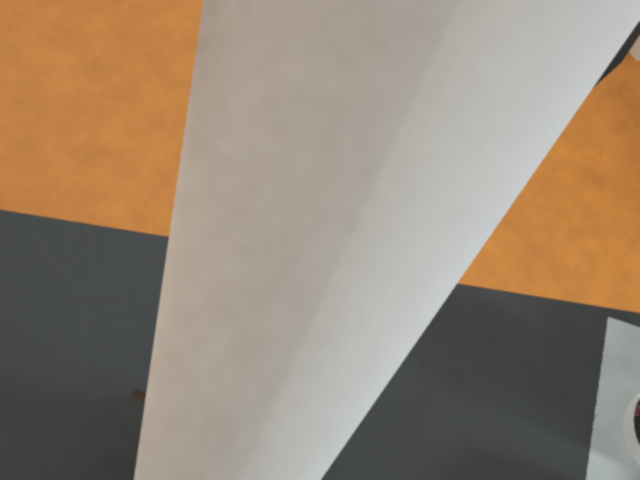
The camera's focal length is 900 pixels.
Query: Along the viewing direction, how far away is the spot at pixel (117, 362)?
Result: ~58.8 cm
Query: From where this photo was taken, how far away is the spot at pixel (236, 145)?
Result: ~17.4 cm
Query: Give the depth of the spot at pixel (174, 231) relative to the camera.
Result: ~23.2 cm
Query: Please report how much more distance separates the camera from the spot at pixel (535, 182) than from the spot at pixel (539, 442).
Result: ~124.3 cm
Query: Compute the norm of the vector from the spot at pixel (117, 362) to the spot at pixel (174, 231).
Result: ~37.7 cm
